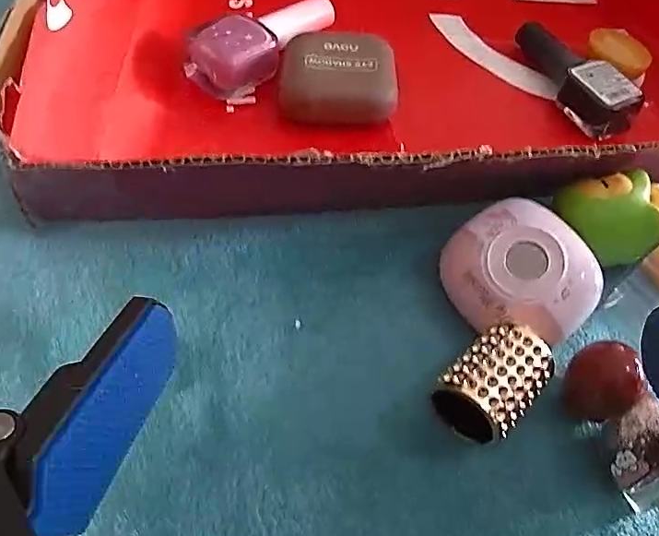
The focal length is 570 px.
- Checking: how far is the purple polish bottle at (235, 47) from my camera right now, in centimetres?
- About 22.6 centimetres.
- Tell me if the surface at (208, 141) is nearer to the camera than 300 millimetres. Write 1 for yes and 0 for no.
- 1
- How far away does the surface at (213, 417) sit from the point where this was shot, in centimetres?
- 16.1 centimetres, roughly.
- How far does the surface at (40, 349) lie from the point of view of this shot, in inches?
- Close to 6.5 inches.
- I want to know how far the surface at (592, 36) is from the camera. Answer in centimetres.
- Estimated at 26.7 centimetres.
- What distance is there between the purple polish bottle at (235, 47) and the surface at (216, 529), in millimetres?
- approx 184 millimetres
